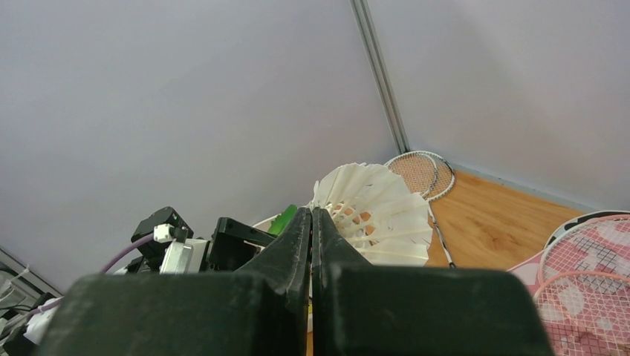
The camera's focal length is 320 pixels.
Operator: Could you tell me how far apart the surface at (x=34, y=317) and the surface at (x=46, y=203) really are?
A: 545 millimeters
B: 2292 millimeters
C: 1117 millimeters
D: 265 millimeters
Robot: D: 265 millimeters
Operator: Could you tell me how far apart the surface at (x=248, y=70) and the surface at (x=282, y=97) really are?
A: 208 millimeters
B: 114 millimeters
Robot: B: 114 millimeters
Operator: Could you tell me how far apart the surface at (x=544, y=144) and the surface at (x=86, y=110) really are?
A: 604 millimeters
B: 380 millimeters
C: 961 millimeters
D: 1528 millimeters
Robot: C: 961 millimeters
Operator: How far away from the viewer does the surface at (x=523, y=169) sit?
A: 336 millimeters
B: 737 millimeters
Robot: B: 737 millimeters
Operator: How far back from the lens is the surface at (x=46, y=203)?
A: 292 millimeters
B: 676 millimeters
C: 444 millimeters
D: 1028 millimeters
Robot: B: 676 millimeters
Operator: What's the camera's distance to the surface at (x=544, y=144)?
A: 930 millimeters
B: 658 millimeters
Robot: B: 658 millimeters
